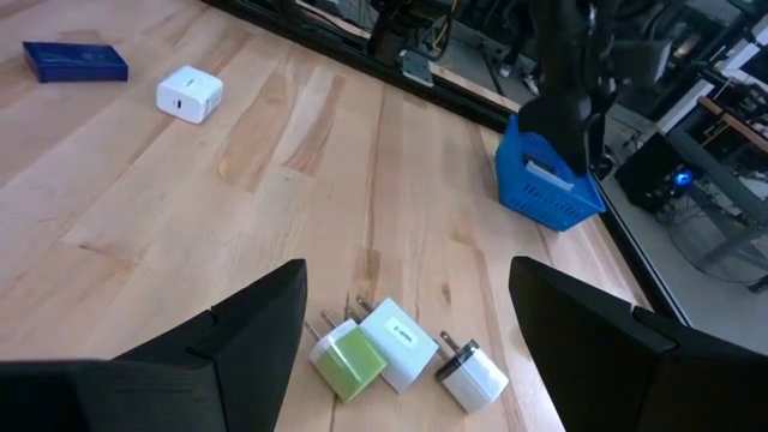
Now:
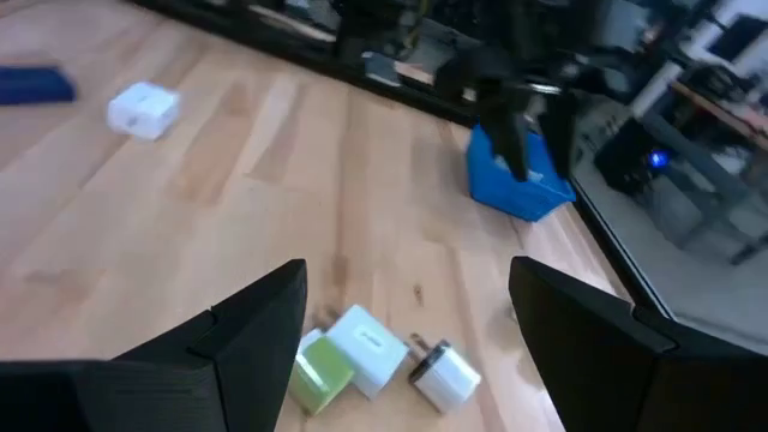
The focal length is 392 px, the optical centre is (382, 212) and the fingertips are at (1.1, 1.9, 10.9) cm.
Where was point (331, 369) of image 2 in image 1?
[363, 360]
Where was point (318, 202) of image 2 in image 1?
[351, 196]
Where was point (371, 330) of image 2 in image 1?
[403, 324]
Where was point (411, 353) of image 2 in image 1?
[439, 350]
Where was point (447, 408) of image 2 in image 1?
[472, 408]
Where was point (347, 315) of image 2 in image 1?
[380, 307]
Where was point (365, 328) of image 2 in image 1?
[397, 322]
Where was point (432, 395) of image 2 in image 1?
[458, 394]
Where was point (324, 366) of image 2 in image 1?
[357, 356]
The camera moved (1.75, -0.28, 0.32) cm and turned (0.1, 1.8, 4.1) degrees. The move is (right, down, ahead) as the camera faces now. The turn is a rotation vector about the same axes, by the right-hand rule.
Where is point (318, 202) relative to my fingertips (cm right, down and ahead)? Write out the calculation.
Same point in image 1: (351, 196)
Lens distortion: small
With the camera's turn undone = (351, 196) rotated by (-0.1, -1.8, -4.1) degrees = (338, 199)
Disparity in x = 338 - 318 = 20 px
Pixels from centre = 338 - 382 = -44 px
Depth = (focal length * move right - pixels from centre * move ahead) / disparity = (392 * 1.75 - (-44) * 0.32) / 20 = (686 - (-14.08)) / 20 = 700.08 / 20 = 35.0 cm
Right of the camera = (x - centre x) * depth / focal length = (318 - 382) * 35.0 / 392 = -5.7 cm
Down from the camera = (y - centre y) * depth / focal length = (202 - 212) * 35.0 / 392 = -0.9 cm
From the fingertips = (right, down, depth) - fingertips = (-5.7, -0.9, 35.0) - (1.1, 1.9, 10.9) = (-6.8, -2.8, 24.1) cm
Between the fingers? no
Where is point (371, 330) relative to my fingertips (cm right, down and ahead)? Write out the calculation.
Same point in image 1: (403, 324)
Lens distortion: small
With the camera's turn undone = (403, 324) rotated by (-0.1, -1.8, -4.1) degrees = (399, 323)
Disparity in x = 399 - 371 = 28 px
Pixels from centre = 399 - 382 = 17 px
Depth = (focal length * move right - pixels from centre * move ahead) / disparity = (392 * 1.75 - 17 * 0.32) / 28 = (686 - 5.44) / 28 = 680.56 / 28 = 24.3 cm
Right of the camera = (x - centre x) * depth / focal length = (371 - 382) * 24.3 / 392 = -0.7 cm
Down from the camera = (y - centre y) * depth / focal length = (330 - 212) * 24.3 / 392 = 7.3 cm
From the fingertips = (right, down, depth) - fingertips = (-0.7, 7.3, 24.3) - (1.1, 1.9, 10.9) = (-1.8, 5.4, 13.4) cm
Between the fingers? no
